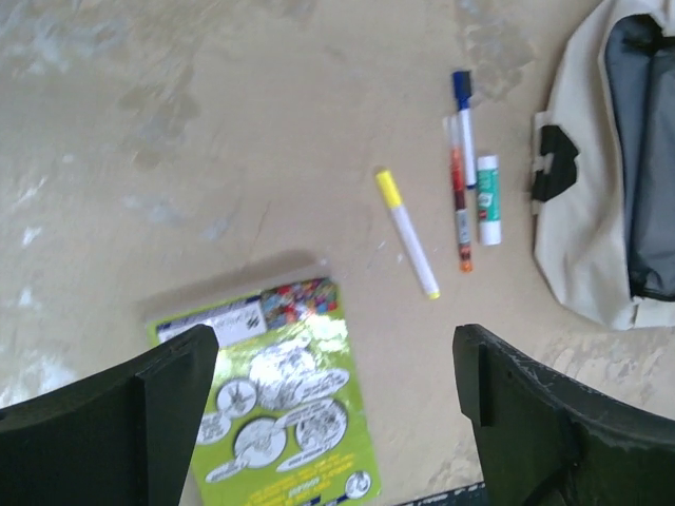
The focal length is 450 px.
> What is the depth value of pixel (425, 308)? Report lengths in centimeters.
40.7 cm
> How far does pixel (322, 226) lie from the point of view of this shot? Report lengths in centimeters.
35.8 cm
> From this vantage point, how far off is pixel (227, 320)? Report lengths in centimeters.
30.8 cm
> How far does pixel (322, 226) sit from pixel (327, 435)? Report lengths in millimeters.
162 mm
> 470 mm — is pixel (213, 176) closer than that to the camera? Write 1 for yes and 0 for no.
1
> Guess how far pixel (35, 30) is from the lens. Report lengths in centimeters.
27.3 cm
